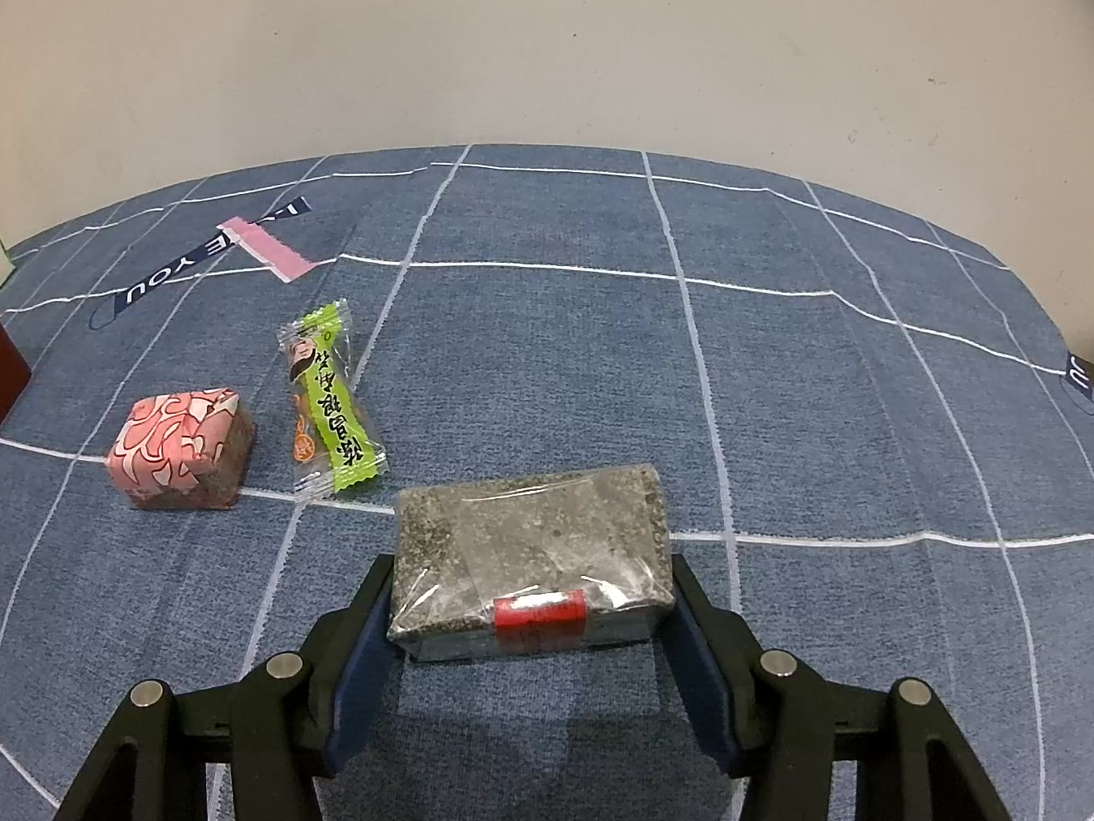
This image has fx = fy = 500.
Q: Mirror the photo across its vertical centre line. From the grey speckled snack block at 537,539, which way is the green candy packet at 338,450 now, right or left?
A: Right
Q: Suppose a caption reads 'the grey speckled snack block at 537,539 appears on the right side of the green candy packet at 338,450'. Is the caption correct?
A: Yes
